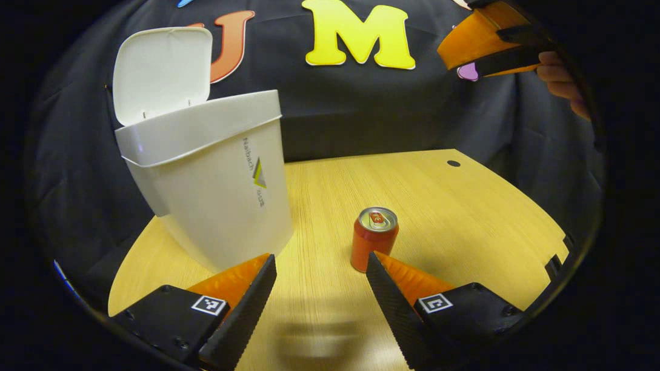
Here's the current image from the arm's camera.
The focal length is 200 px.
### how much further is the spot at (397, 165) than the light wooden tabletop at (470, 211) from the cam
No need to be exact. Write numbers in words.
nine inches

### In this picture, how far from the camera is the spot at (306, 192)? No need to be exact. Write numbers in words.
twenty inches

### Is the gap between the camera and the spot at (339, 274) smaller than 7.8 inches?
no

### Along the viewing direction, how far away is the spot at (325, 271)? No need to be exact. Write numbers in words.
eleven inches

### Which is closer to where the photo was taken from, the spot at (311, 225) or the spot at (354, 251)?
the spot at (354, 251)

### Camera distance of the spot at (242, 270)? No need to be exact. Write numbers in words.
four inches

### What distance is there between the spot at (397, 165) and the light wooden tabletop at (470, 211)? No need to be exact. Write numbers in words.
twelve inches

